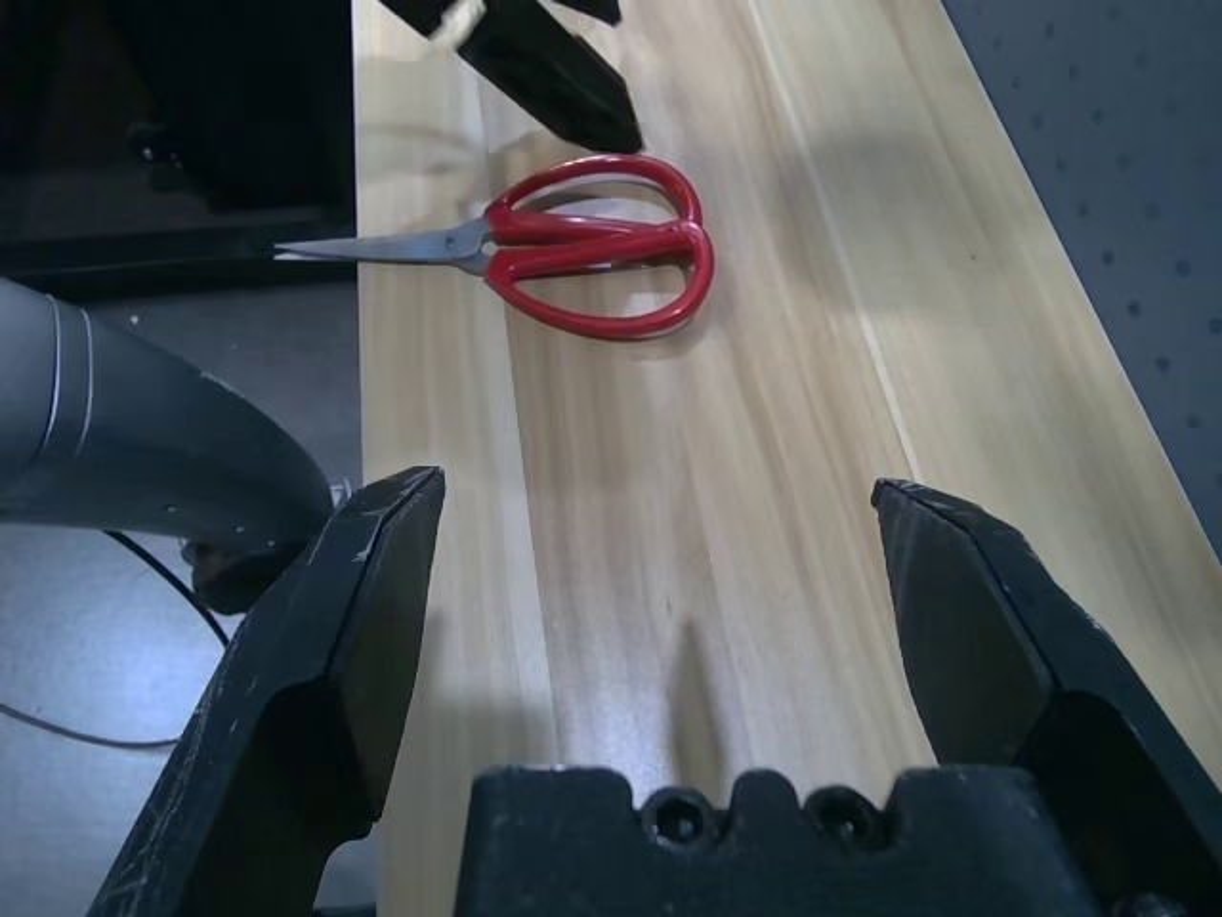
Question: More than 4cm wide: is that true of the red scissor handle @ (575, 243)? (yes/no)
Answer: yes

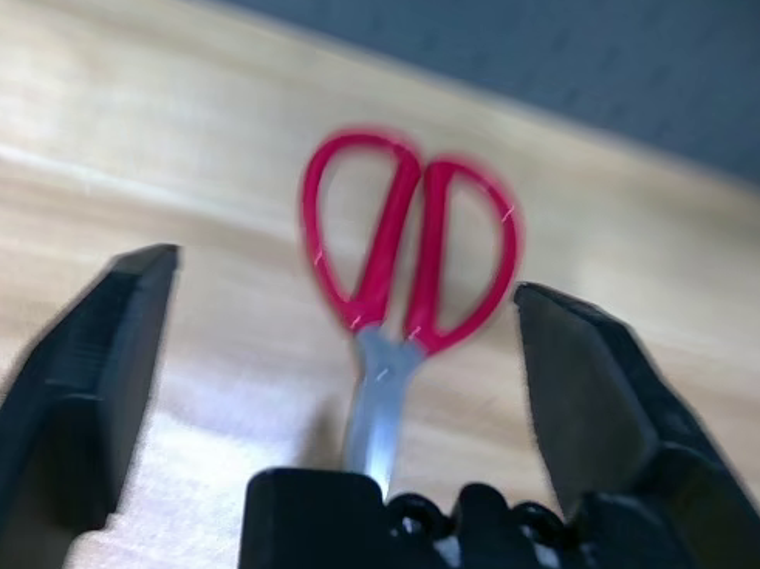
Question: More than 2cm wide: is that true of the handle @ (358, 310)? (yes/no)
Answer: yes

